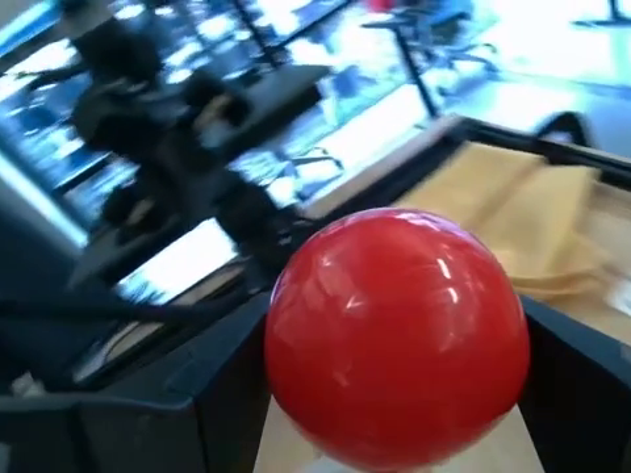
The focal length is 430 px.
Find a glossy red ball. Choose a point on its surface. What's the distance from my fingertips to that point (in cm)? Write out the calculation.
Where the fingertips would meet: pixel (391, 312), depth ≈ 10.9 cm
Glossy red ball: pixel (398, 335), depth ≈ 7.8 cm
Forward = object depth − fingertip depth = 7.8 − 10.9 = -3.1 cm
Right of the fingertips ≈ -0.2 cm
Down from the fingertips ≈ -0.1 cm
Distance = √(forward² + right² + down²) = √((-3.1)² + (-0.2)² + (-0.1)²) = 3.1 cm
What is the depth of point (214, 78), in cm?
37.0
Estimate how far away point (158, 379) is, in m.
0.06
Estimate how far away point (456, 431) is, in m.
0.08
